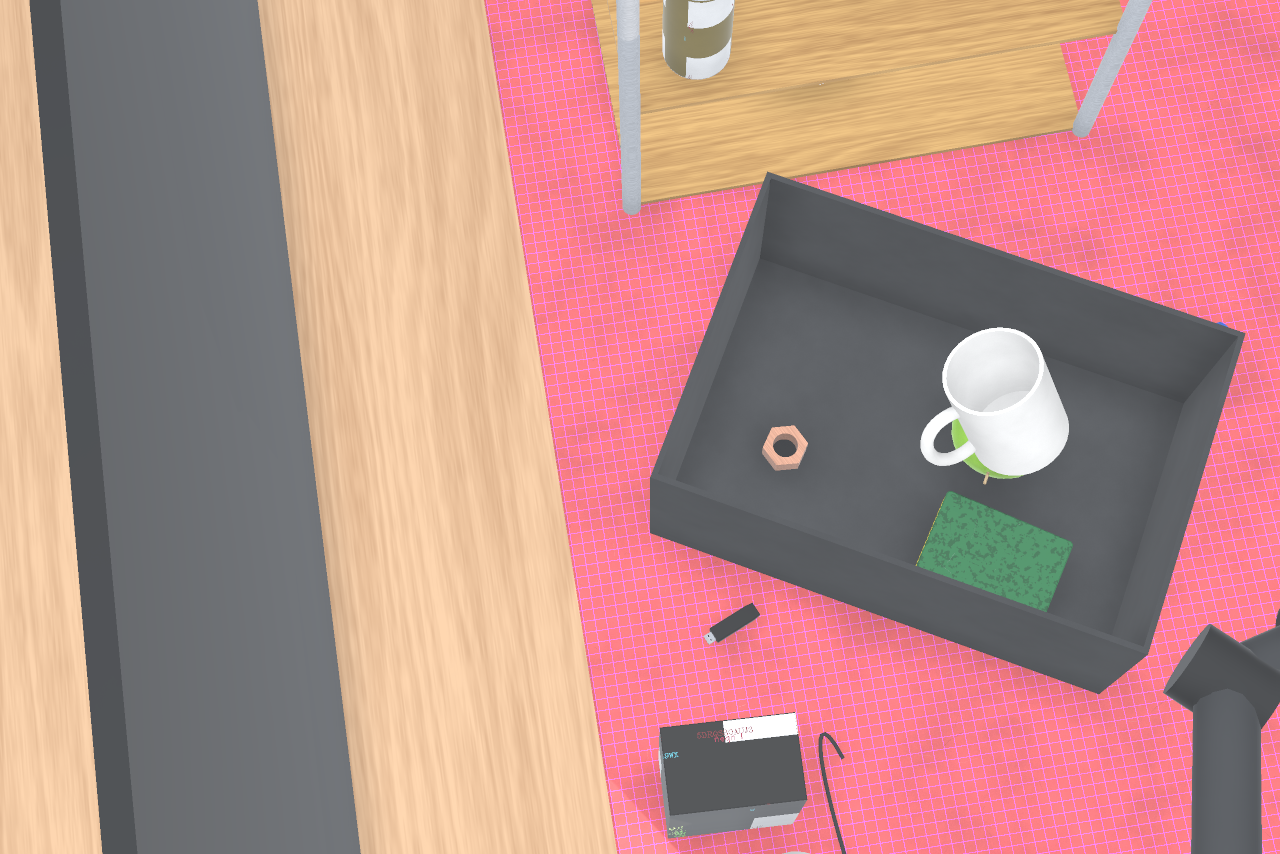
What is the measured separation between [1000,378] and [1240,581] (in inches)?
10.57

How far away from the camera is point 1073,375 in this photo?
1732mm

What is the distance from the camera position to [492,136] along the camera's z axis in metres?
2.500

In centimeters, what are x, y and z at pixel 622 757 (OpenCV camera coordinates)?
(-1.4, 26.0, 164.5)

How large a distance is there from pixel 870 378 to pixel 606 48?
0.374 meters

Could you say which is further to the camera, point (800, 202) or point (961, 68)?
point (961, 68)

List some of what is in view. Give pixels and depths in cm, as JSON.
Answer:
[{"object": "sponge", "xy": [994, 552], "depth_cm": 166.0}, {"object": "mug", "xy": [997, 385], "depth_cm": 162.7}]

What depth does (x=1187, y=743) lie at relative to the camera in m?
1.646

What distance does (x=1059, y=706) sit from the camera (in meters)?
1.655

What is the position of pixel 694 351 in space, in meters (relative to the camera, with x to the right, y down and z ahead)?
(0.045, -0.063, 1.742)

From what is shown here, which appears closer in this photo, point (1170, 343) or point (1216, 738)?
point (1216, 738)

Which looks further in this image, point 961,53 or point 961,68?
point 961,68

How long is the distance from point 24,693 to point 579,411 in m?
0.910

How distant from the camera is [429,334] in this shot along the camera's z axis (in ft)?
7.963

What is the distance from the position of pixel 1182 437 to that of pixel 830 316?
30.3cm

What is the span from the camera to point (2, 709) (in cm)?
230.2

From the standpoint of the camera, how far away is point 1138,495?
1.702m

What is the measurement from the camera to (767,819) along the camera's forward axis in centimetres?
157.3
